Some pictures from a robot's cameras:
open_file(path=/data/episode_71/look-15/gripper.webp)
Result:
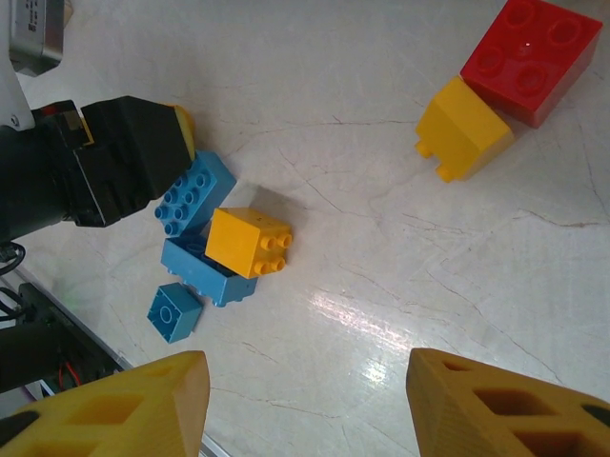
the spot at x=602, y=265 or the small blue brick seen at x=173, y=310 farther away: small blue brick seen at x=173, y=310
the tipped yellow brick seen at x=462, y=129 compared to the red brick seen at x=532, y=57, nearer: red brick
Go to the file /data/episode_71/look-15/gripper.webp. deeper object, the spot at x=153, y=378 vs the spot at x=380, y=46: spot at x=380, y=46
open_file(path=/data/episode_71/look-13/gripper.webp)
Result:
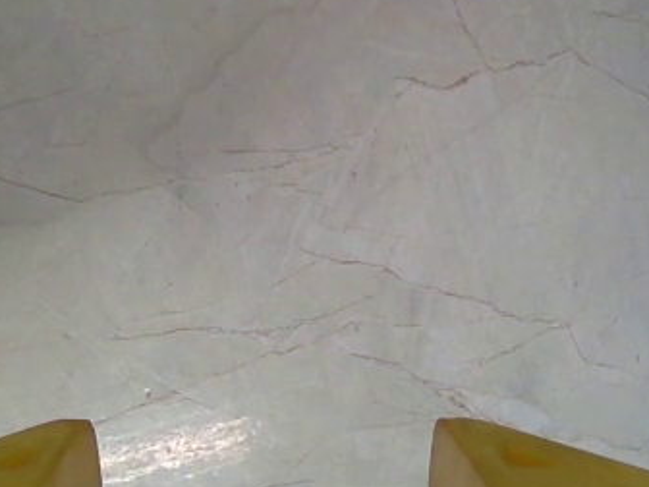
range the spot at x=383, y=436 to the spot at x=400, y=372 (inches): 0.7
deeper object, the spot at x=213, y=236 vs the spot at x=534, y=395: spot at x=534, y=395
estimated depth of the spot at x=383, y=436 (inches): 8.4
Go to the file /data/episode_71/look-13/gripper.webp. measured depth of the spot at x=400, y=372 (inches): 8.4
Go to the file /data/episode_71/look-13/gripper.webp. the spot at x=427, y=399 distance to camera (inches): 8.7
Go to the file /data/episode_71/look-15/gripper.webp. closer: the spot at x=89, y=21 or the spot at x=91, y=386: spot at x=91, y=386
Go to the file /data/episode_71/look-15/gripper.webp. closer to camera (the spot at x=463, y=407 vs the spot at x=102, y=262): spot at x=463, y=407
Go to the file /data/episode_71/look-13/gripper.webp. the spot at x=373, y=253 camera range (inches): 8.0
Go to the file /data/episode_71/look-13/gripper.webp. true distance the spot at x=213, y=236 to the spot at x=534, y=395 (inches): 4.9
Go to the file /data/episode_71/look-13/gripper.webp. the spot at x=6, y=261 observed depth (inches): 5.9
